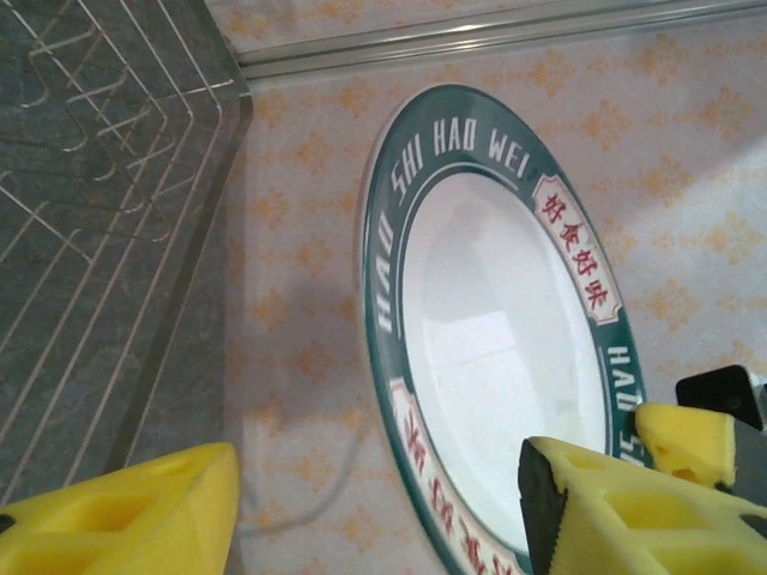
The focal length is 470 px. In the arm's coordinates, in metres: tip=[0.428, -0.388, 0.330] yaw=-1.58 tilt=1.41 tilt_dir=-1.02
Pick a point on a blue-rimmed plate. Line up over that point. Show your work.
Blue-rimmed plate: pixel (499, 344)
Spot straight below the gripper: (383, 463)
Gap right in the picture ~ 0.081 m
Gap up in the picture ~ 0.022 m
Picture right, in the arm's axes = (cos(yaw), sin(yaw)) = (cos(-1.58), sin(-1.58)) = (-0.009, -1.000)
Picture up, in the arm's axes = (-sin(yaw), cos(yaw)) = (1.000, -0.009)
Move = gap right * picture right + gap up * picture up = 0.081 * (-0.009, -1.000) + 0.022 * (1.000, -0.009) = (0.021, -0.081) m
Target = tip + move = (0.428, -0.388) + (0.021, -0.081) = (0.449, -0.469) m
Length of the move = sqrt(0.021**2 + (-0.081)**2) = 0.084 m
Lined up before moving (within 0.02 m)? 0.084 >= 0.02, so no
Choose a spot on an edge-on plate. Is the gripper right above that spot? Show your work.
Edge-on plate: pixel (451, 131)
Spot straight below the gripper: (383, 463)
Gap right in the picture ~ 0.054 m
Gap up in the picture ~ 0.092 m
Picture right, in the arm's axes = (cos(yaw), sin(yaw)) = (cos(-1.58), sin(-1.58)) = (-0.009, -1.000)
Picture up, in the arm's axes = (-sin(yaw), cos(yaw)) = (1.000, -0.009)
Move = gap right * picture right + gap up * picture up = 0.054 * (-0.009, -1.000) + 0.092 * (1.000, -0.009) = (0.092, -0.055) m
Target = tip + move = (0.428, -0.388) + (0.092, -0.055) = (0.520, -0.443) m
Length of the move = sqrt(0.092**2 + (-0.055)**2) = 0.107 m
Lined up (within 0.02 m)? 0.107 >= 0.02, so no
